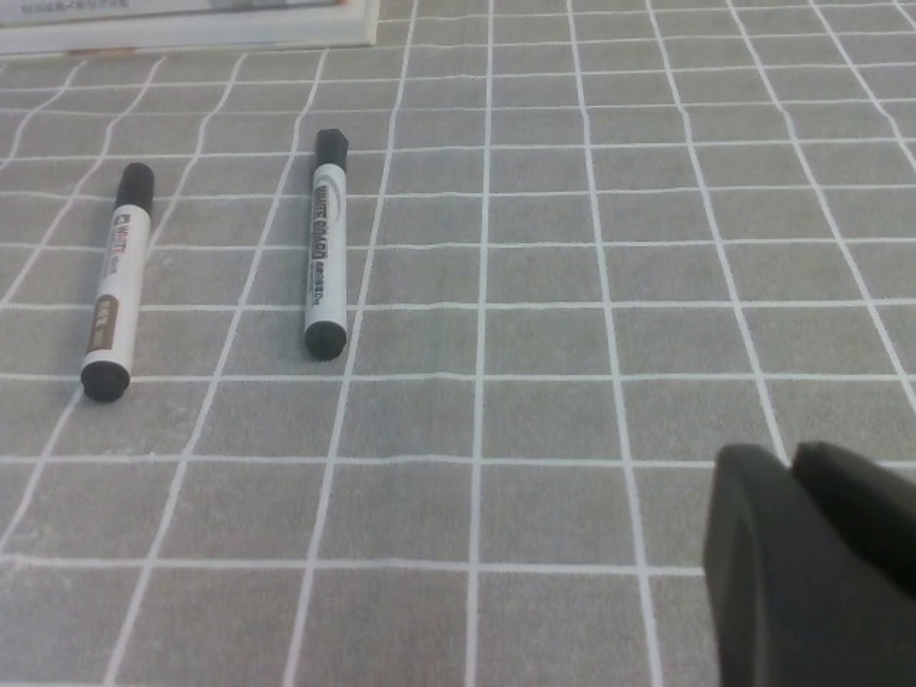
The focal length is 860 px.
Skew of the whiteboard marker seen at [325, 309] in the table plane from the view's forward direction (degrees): 2
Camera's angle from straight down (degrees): 48
